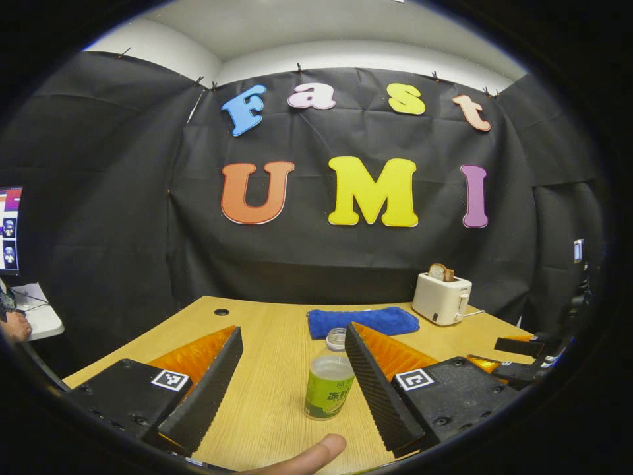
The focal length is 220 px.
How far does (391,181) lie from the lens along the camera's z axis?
0.685m

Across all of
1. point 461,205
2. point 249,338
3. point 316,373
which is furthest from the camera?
point 461,205

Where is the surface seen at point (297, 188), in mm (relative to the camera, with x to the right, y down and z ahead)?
(-66, -196, 710)

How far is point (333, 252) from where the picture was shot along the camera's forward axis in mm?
688

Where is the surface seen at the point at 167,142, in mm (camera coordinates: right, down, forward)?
(-634, -485, 650)

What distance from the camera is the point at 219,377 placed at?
80mm

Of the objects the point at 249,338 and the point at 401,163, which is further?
the point at 401,163

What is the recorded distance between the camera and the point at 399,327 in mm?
509

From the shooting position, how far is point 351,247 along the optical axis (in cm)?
68.8

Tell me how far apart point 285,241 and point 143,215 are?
567 mm

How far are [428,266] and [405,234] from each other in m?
0.164

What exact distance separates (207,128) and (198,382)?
3.425 feet

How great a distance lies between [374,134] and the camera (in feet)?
2.249

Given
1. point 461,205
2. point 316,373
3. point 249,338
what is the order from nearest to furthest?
point 316,373
point 249,338
point 461,205

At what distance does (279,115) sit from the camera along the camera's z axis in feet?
2.415

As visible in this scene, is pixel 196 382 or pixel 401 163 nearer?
pixel 196 382

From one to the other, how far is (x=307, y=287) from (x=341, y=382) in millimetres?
533

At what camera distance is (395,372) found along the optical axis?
0.081 metres

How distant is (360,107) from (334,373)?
36.92 inches

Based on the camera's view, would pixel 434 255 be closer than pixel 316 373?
No

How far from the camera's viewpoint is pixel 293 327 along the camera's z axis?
20.40 inches

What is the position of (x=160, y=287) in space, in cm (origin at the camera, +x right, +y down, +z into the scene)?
(-61.5, 22.8, 63.9)

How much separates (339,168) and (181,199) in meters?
0.633
